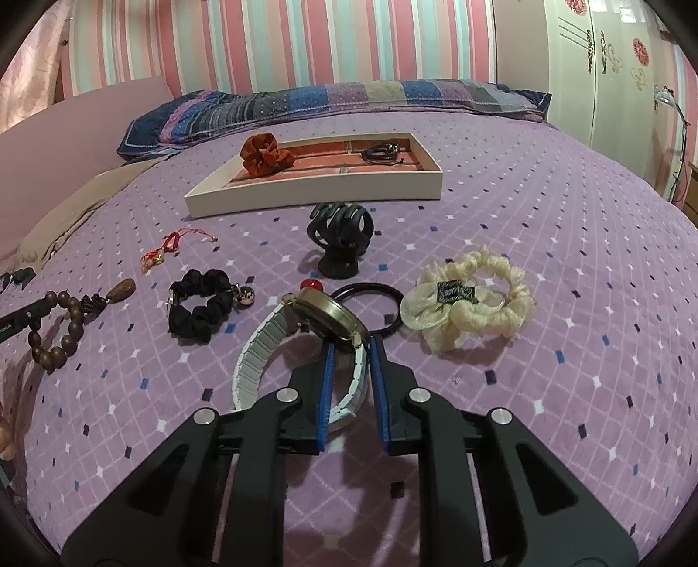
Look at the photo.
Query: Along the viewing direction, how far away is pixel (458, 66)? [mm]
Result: 1281 mm
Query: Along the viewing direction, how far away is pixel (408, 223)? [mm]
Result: 259 mm
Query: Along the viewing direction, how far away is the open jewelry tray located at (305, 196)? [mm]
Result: 306 mm
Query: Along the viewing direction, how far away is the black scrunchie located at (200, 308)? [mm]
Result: 161 mm
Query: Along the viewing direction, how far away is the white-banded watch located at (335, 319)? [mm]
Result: 111 mm
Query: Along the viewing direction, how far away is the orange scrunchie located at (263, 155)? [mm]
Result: 395 mm
